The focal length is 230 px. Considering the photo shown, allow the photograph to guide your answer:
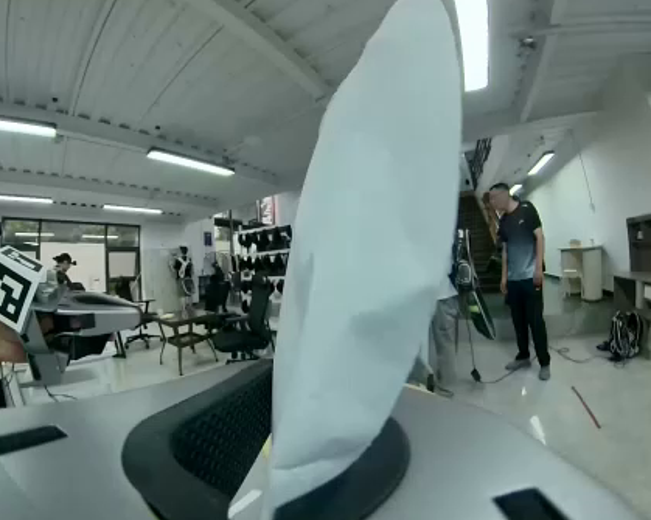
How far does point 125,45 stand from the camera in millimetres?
924

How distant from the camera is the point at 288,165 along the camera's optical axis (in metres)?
3.777

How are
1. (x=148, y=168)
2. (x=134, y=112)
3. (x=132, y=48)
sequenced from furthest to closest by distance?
(x=148, y=168) → (x=134, y=112) → (x=132, y=48)

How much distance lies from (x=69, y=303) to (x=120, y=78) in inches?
92.76

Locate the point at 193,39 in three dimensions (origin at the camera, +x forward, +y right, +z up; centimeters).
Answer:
(112.1, -89.4, 162.0)

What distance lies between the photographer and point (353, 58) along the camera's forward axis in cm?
162.3

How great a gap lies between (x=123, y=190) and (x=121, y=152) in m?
1.385

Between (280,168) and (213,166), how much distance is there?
1442 millimetres

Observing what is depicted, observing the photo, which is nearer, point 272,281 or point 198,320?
point 198,320

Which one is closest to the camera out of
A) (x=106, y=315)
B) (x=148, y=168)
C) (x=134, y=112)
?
(x=106, y=315)

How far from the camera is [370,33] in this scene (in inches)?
53.75

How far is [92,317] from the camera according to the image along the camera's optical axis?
0.188 meters

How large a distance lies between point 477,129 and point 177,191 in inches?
206.25

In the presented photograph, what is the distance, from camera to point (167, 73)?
4.442 feet

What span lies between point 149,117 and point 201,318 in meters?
2.381

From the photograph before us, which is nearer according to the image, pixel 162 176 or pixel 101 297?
pixel 101 297

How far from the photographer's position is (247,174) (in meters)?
3.557

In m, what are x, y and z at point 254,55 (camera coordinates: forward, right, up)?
(1.433, -0.509, 1.646)

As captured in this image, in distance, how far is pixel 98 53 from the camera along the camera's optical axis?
86.7cm

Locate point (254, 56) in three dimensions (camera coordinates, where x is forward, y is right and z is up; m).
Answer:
(1.446, -0.512, 1.642)

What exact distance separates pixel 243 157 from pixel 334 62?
210.1 centimetres

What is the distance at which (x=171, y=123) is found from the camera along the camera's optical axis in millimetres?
2034
